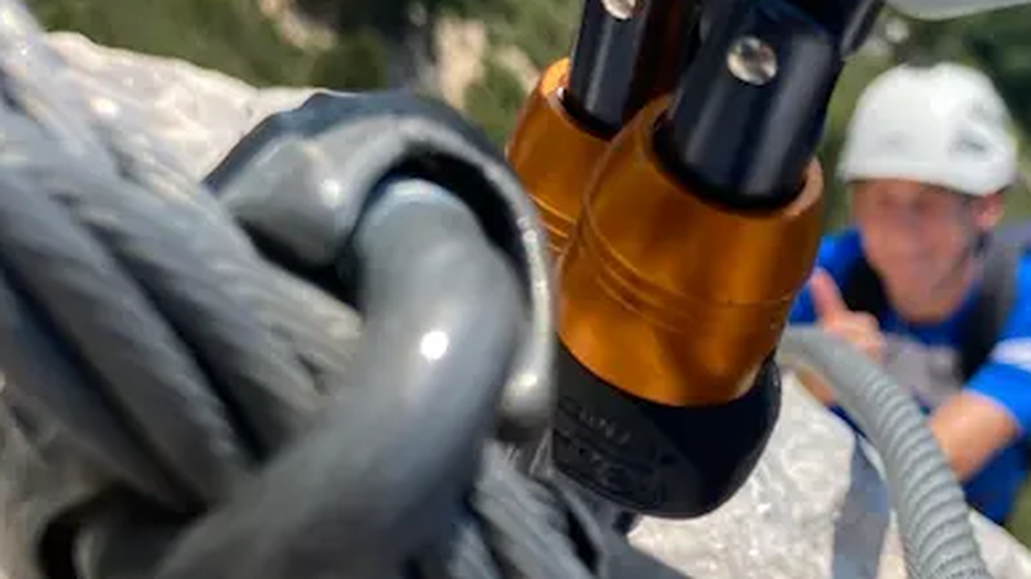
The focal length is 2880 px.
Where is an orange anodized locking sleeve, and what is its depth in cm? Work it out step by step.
Position in the image: (678, 277)
Endpoints: (609, 142), (740, 394)
Span in pixels = √((740 − 609)² + (394 − 142)²) = 284 px
True span ≈ 3.0 cm
Distance from the camera = focal length × true span ÷ span in pixels = 2880 × 3.0 ÷ 284 = 30.4 cm
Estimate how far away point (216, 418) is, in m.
0.21
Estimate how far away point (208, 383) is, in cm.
20.8
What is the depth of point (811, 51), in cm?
29.2
